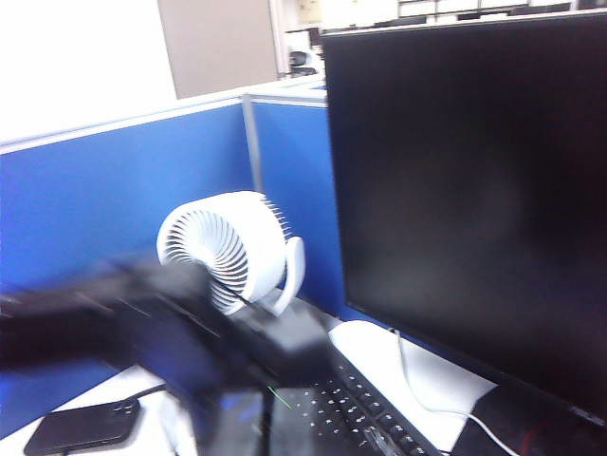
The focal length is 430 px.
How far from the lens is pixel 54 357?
0.271 meters

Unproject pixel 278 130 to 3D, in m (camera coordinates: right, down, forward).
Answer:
(-0.054, -0.169, 0.761)

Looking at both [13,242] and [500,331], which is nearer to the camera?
[500,331]

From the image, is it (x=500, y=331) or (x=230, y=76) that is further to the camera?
(x=230, y=76)

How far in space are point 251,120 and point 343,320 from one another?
0.418 metres

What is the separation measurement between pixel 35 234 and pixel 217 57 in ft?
5.530

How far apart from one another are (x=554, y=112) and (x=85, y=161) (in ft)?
2.058

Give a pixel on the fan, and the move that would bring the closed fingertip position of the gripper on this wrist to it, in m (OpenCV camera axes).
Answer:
(228, 250), offset (-0.118, 0.000, 0.583)

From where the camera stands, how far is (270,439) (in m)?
0.567

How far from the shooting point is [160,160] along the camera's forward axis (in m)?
0.753

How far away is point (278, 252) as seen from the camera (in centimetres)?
70.3

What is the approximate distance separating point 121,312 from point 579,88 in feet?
1.178

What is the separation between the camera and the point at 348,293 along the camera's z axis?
609 mm

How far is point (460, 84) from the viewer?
15.20 inches

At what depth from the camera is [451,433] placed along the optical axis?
563 millimetres

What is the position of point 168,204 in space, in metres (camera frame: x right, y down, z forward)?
(-0.254, -0.040, 0.781)

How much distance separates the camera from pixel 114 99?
1924 mm

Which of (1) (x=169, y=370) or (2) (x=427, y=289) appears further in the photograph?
(2) (x=427, y=289)
